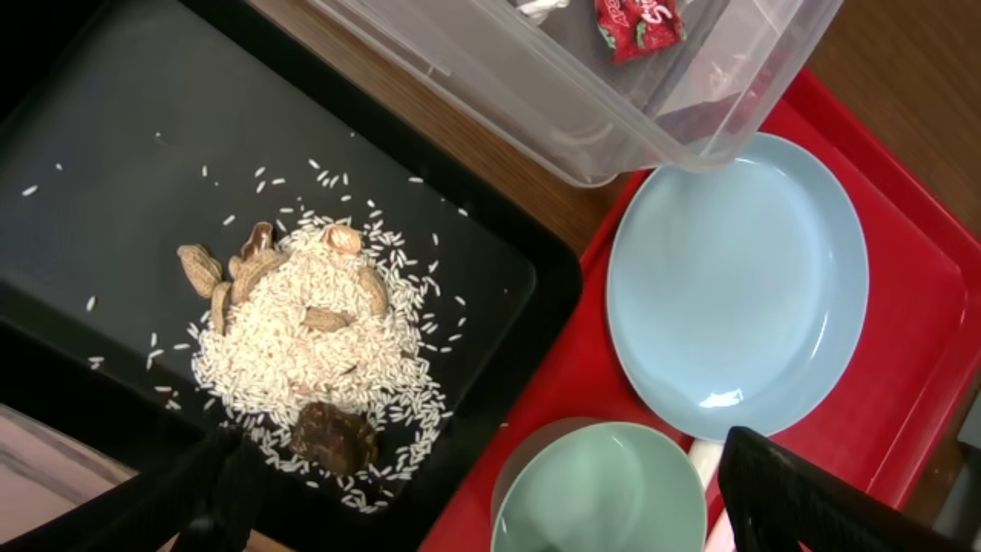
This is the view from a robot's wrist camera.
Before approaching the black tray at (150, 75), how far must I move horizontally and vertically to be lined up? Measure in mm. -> left 158 / up 56
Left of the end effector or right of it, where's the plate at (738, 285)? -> right
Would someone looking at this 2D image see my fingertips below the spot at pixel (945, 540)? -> no
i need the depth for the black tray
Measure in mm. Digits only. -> 229
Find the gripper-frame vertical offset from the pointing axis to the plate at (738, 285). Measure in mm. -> down 69
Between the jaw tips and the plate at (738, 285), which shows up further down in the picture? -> the jaw tips
